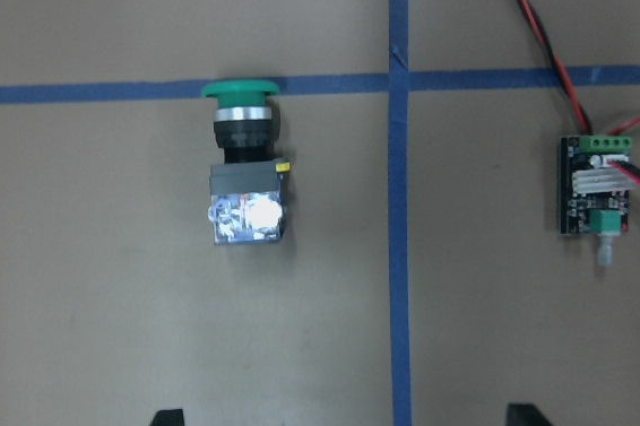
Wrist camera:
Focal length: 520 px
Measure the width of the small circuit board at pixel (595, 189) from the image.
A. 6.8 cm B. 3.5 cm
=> B. 3.5 cm
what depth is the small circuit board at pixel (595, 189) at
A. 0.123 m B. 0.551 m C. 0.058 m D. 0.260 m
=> D. 0.260 m
